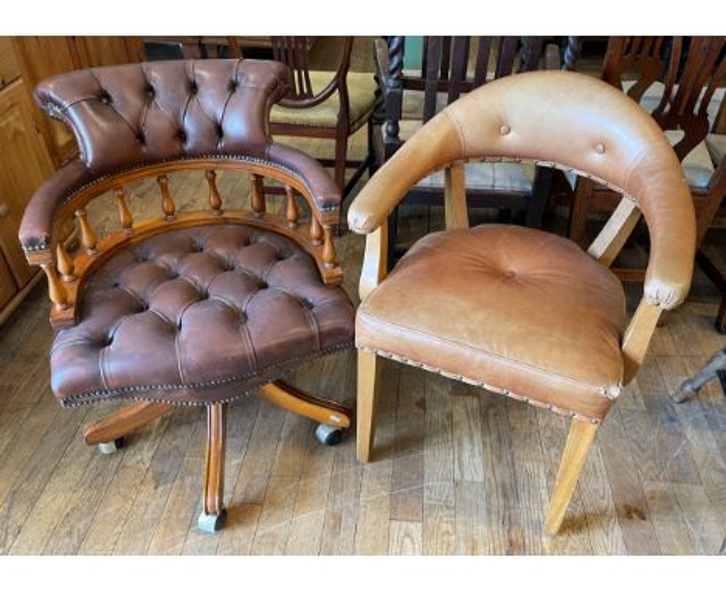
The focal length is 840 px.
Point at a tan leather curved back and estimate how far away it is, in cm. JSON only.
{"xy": [562, 143], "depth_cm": 157.8}
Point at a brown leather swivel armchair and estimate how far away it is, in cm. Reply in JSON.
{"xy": [188, 264], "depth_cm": 157.8}
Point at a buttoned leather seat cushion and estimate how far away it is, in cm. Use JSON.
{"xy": [197, 317], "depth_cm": 145.4}
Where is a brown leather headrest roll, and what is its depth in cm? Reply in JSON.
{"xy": [166, 109], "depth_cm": 160.2}
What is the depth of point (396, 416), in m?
1.794
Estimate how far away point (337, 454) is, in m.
1.713
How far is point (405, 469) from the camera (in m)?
1.684
